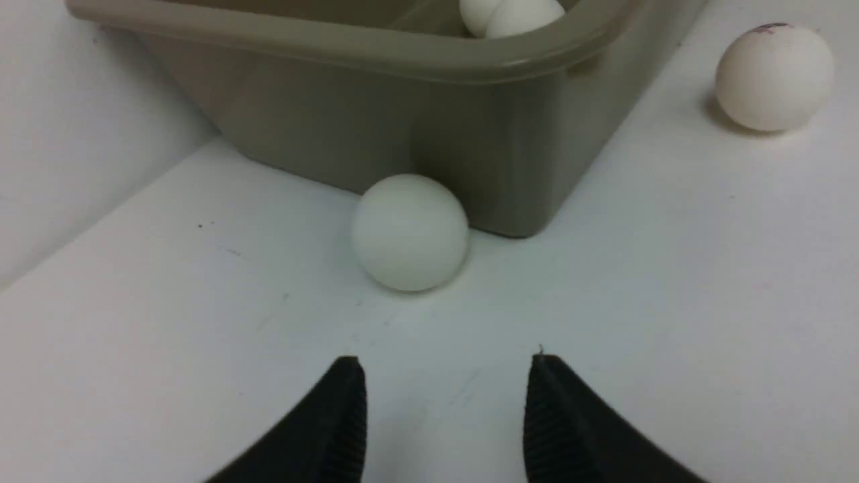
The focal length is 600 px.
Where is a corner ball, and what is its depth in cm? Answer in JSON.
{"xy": [409, 232], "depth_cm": 19.1}
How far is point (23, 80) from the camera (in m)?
0.244
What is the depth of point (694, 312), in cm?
17.4
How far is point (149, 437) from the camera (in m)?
0.173
